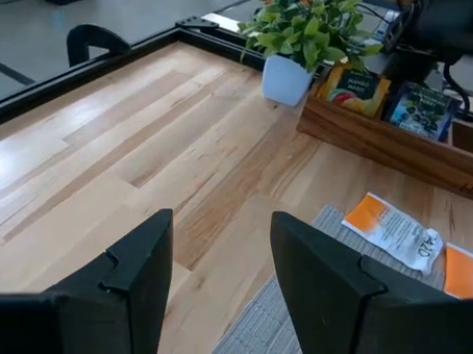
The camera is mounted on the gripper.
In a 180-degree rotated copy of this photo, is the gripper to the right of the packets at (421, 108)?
yes

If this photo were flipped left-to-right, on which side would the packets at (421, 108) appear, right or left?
left

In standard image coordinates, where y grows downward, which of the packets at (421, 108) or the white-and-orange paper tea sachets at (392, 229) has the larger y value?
the white-and-orange paper tea sachets

